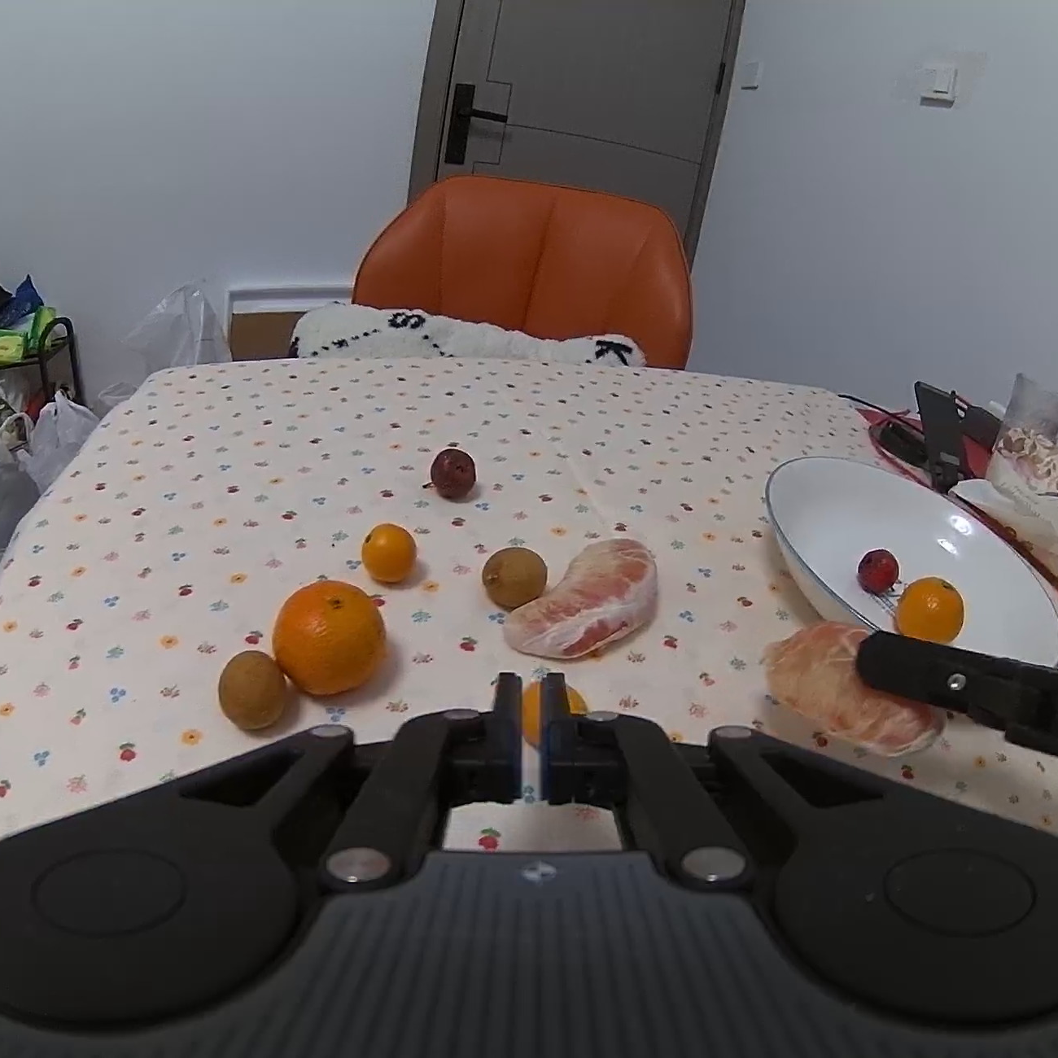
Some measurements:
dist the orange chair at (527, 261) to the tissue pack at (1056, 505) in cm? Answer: 72.2
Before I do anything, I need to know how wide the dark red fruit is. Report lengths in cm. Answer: 2.7
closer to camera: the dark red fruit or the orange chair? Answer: dark red fruit
